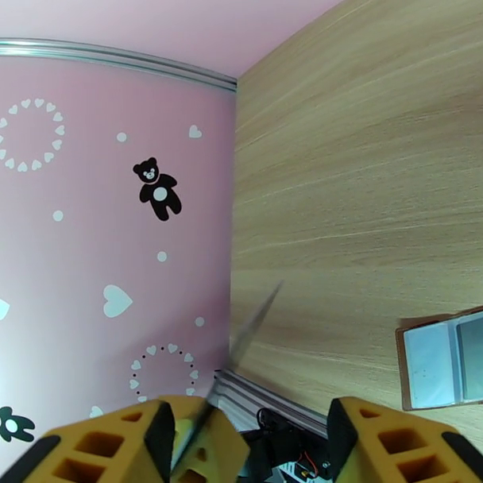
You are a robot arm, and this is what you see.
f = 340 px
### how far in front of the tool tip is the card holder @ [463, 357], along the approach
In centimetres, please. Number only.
14.2

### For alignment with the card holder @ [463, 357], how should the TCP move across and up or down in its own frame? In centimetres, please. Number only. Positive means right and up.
[22.6, -14.7]

